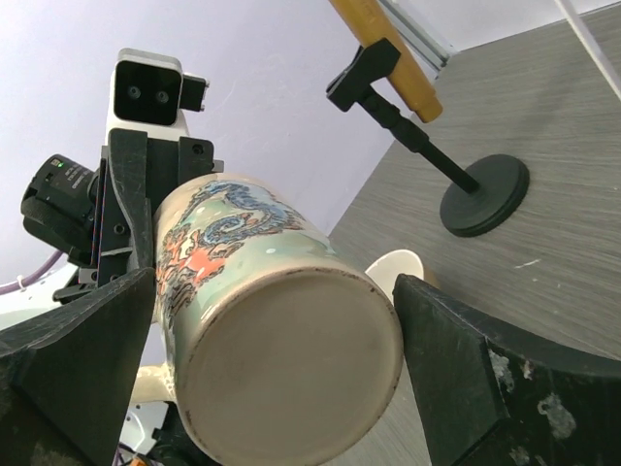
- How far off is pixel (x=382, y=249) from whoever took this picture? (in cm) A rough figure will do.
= 63
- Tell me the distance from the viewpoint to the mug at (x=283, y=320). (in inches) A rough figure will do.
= 5
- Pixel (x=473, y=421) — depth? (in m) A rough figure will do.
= 0.09
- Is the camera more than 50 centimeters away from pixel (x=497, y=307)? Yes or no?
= no
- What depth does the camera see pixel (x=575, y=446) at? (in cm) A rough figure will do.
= 6
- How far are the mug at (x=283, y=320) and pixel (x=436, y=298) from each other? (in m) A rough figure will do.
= 0.04
